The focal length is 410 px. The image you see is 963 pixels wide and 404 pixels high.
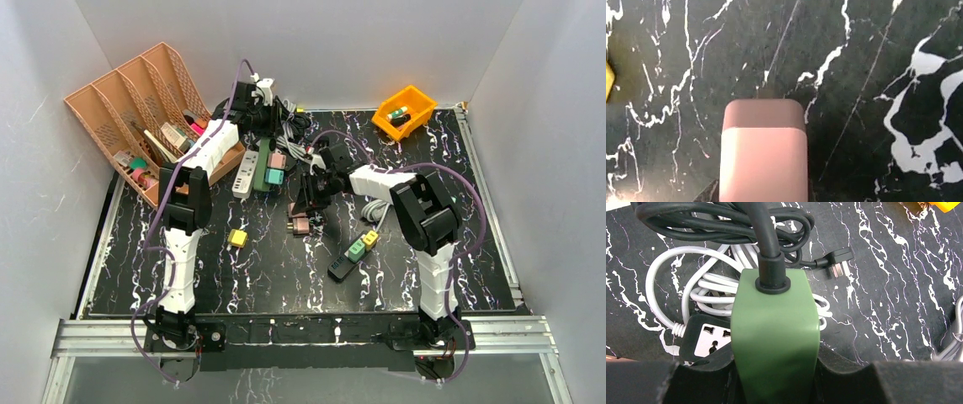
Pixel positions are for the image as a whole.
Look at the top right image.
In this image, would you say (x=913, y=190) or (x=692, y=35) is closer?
(x=913, y=190)

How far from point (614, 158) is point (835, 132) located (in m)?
0.211

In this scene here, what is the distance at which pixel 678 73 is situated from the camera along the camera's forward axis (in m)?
0.207

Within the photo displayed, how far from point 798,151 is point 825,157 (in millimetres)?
35

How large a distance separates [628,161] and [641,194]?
2.6 centimetres

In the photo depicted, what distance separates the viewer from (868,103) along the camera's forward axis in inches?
5.32

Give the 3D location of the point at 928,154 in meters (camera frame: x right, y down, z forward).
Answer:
(0.045, 0.017, 0.125)

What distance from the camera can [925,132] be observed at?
12.4 cm

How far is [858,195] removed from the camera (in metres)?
0.148

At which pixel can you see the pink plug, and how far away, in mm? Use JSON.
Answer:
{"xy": [763, 183], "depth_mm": 118}

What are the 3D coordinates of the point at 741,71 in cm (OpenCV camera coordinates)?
(-1.8, -1.2, 17.5)

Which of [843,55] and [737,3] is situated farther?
[737,3]

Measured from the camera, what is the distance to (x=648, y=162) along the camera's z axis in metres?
0.260

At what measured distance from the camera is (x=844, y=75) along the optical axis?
13.9 centimetres

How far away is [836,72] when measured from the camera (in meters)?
0.141

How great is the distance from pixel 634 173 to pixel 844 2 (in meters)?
0.211

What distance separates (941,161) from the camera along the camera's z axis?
4.81 inches

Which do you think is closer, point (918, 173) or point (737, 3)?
point (918, 173)
